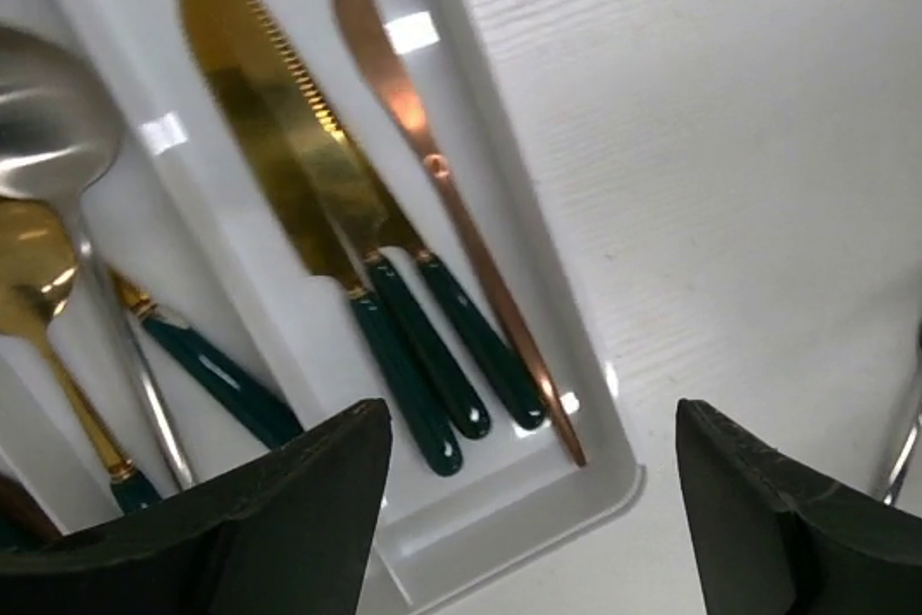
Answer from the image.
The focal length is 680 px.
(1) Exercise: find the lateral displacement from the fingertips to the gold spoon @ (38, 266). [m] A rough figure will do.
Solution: 0.15 metres to the left
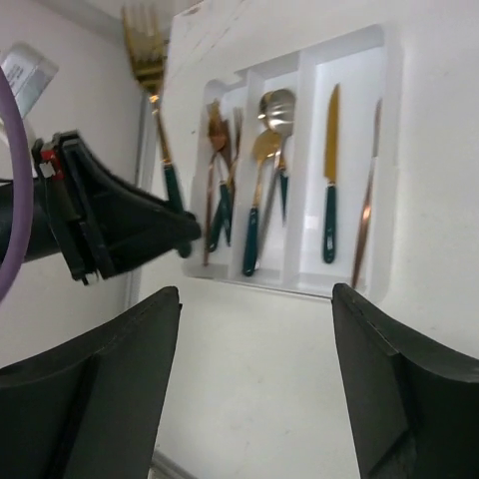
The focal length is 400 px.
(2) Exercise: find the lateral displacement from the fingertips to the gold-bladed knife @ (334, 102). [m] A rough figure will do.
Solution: 0.08 metres to the right
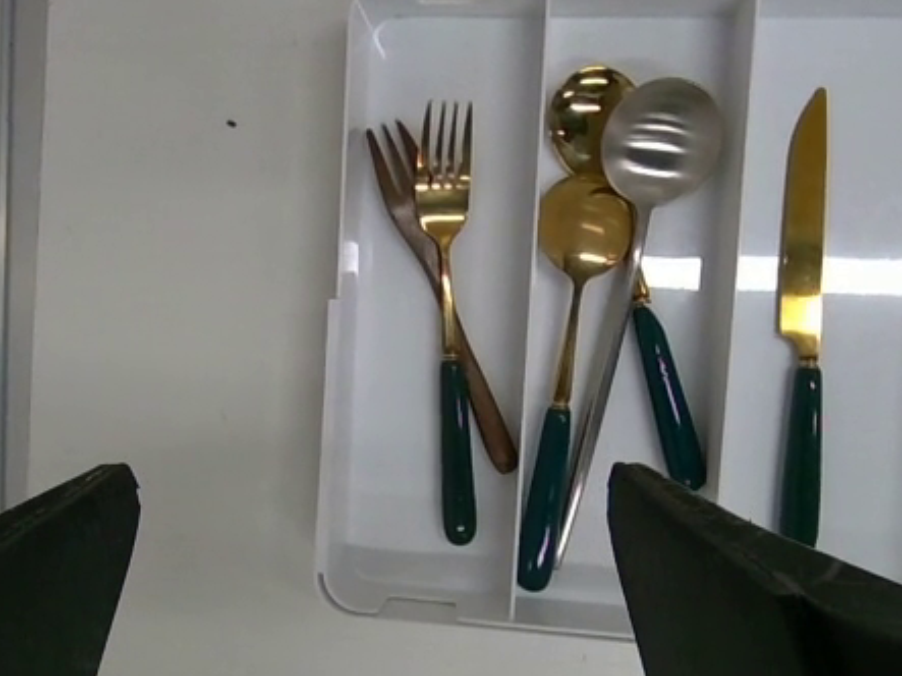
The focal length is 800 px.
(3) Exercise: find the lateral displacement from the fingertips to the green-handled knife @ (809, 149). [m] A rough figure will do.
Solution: 0.18 metres to the right
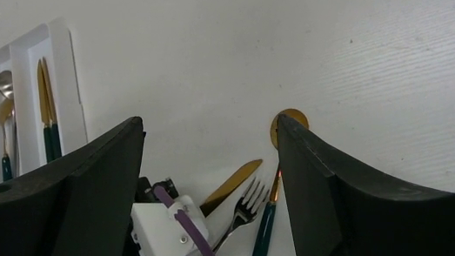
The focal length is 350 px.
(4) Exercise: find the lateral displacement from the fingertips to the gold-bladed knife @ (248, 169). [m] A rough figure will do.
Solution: 0.04 metres to the right
